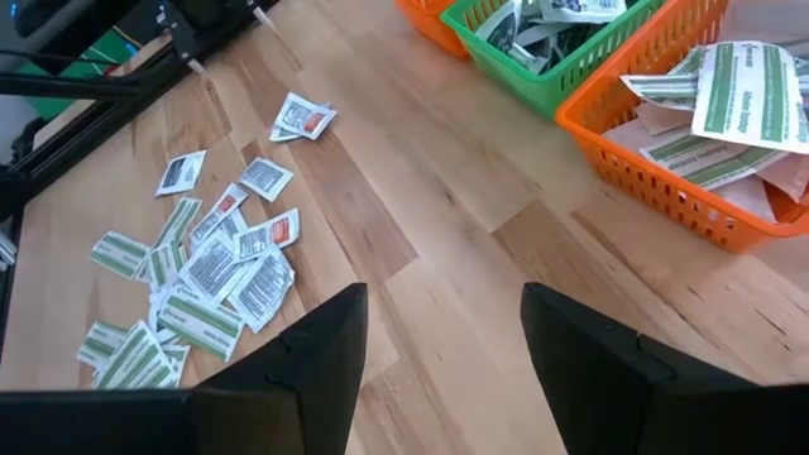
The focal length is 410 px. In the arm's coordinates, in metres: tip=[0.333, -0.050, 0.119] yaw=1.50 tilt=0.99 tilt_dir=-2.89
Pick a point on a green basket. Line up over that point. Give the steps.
Green basket: pixel (544, 90)
Going straight down, the gripper lands at: (540, 385)
Gap right in the image ≈ 0.036 m
Gap up in the image ≈ 0.148 m
Image right, in the arm's axes = (cos(yaw), sin(yaw)) = (cos(1.50), sin(1.50)) = (0.071, 0.997)
Image up, in the arm's axes = (-sin(yaw), cos(yaw)) = (-0.997, 0.071)
Move = gap right × image right + gap up × image up = 0.036 × (0.071, 0.997) + 0.148 × (-0.997, 0.071) = (-0.145, 0.046) m
Goal = tip + move = (0.333, -0.050) + (-0.145, 0.046) = (0.188, -0.004) m
Length of the move = √((-0.145)² + 0.046²) = 0.152 m
Already lined up (within 0.02 m)? 0.152 ≥ 0.02, so no
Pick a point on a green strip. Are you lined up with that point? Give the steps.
Green strip: pixel (209, 317)
Going straight down, the gripper lands at: (540, 385)
Gap right in the image ≈ -0.240 m
Gap up in the image ≈ 0.064 m
Image right, in the arm's axes = (cos(yaw), sin(yaw)) = (cos(1.50), sin(1.50)) = (0.071, 0.997)
Image up, in the arm's axes = (-sin(yaw), cos(yaw)) = (-0.997, 0.071)
Move = gap right × image right + gap up × image up = -0.240 × (0.071, 0.997) + 0.064 × (-0.997, 0.071) = (-0.081, -0.235) m
Goal = tip + move = (0.333, -0.050) + (-0.081, -0.235) = (0.252, -0.285) m
Length of the move = √((-0.081)² + (-0.235)²) = 0.249 m
Lined up (within 0.02 m)? 0.249 ≥ 0.02, so no
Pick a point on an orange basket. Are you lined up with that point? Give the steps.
Orange basket: pixel (684, 25)
Going straight down, the gripper lands at: (540, 385)
Gap right in the image ≈ 0.115 m
Gap up in the image ≈ 0.174 m
Image right, in the arm's axes = (cos(yaw), sin(yaw)) = (cos(1.50), sin(1.50)) = (0.071, 0.997)
Image up, in the arm's axes = (-sin(yaw), cos(yaw)) = (-0.997, 0.071)
Move = gap right × image right + gap up × image up = 0.115 × (0.071, 0.997) + 0.174 × (-0.997, 0.071) = (-0.165, 0.127) m
Goal = tip + move = (0.333, -0.050) + (-0.165, 0.127) = (0.168, 0.077) m
Length of the move = √((-0.165)² + 0.127²) = 0.208 m
Lined up (within 0.02 m)? 0.208 ≥ 0.02, so no
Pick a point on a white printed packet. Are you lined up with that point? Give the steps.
White printed packet: pixel (266, 177)
Going straight down, the gripper lands at: (540, 385)
Gap right in the image ≈ -0.207 m
Gap up in the image ≈ 0.188 m
Image right, in the arm's axes = (cos(yaw), sin(yaw)) = (cos(1.50), sin(1.50)) = (0.071, 0.997)
Image up, in the arm's axes = (-sin(yaw), cos(yaw)) = (-0.997, 0.071)
Move = gap right × image right + gap up × image up = -0.207 × (0.071, 0.997) + 0.188 × (-0.997, 0.071) = (-0.202, -0.193) m
Goal = tip + move = (0.333, -0.050) + (-0.202, -0.193) = (0.131, -0.243) m
Length of the move = √((-0.202)² + (-0.193)²) = 0.279 m
Lined up (within 0.02 m)? 0.279 ≥ 0.02, so no
